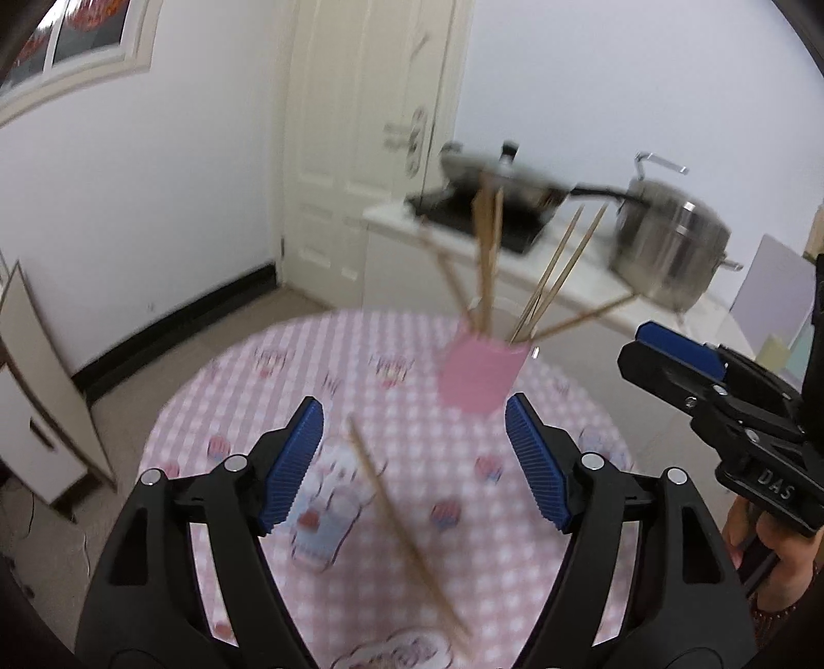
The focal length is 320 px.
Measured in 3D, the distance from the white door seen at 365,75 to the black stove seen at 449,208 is 806 mm.
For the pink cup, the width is 78 mm.
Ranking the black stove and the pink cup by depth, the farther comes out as the black stove.
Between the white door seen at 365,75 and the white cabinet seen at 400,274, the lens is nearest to the white cabinet.
